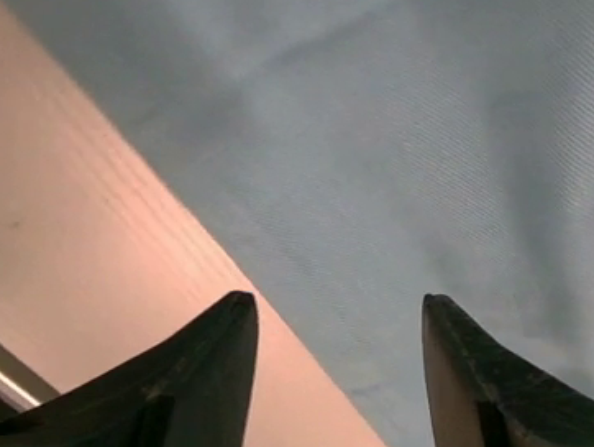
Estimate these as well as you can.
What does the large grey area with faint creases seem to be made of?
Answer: Woven fabric
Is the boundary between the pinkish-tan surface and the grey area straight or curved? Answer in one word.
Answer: Straight
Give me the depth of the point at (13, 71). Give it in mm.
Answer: Approx. 195 mm.
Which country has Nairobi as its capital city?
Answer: Kenya
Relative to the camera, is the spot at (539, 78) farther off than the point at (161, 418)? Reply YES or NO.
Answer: YES.
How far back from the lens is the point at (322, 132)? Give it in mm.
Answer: Approx. 211 mm.
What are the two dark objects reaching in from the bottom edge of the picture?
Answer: They are the fingers of the gripper.
